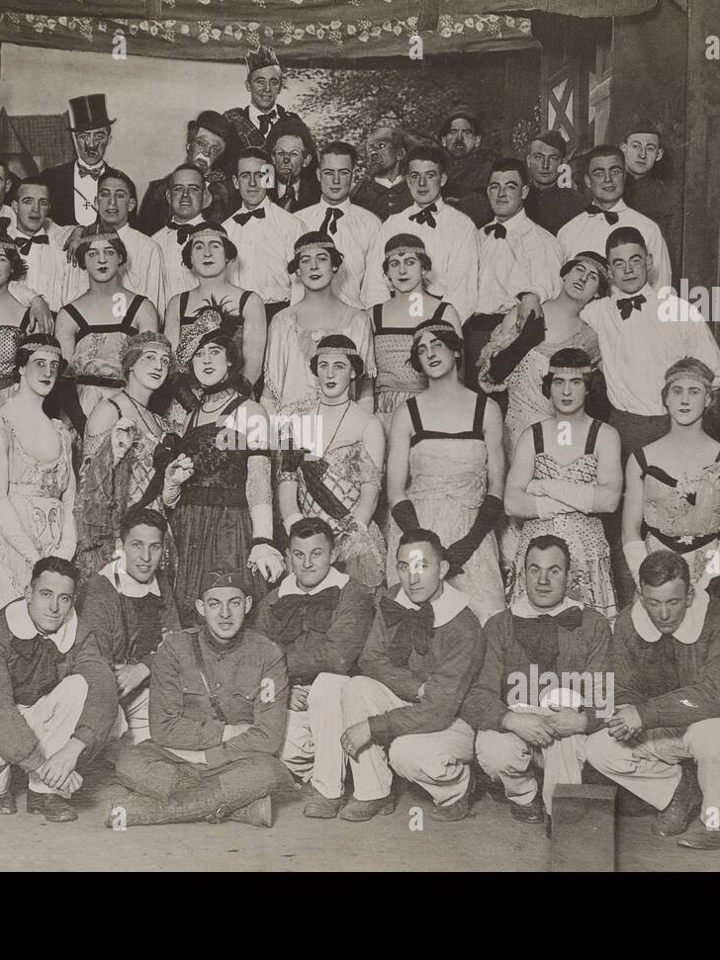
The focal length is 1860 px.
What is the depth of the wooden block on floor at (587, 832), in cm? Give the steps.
Edges: (582, 783), (582, 871)
True span ≈ 39.1 cm
Span in pixels = 871 - 783 = 88 px
Depth = focal length · true span / span in pixels = 1860 · 39.1 / 88 = 826.4 cm
